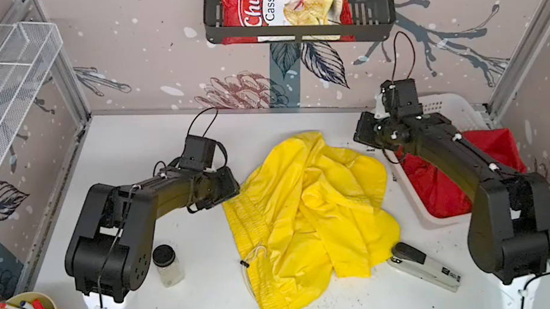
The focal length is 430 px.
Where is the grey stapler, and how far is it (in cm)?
(402, 255), 90.4 cm
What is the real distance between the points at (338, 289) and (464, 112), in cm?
56.8
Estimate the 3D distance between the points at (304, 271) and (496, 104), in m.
0.786
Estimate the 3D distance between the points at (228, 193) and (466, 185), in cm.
48.8
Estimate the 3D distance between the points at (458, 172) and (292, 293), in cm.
39.5
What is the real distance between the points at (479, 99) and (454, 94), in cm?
19.6
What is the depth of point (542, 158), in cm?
107.8
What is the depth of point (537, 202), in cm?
57.4
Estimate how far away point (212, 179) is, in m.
0.909
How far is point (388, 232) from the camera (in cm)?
95.6
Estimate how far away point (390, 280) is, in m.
0.918
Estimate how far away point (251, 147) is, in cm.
113.2
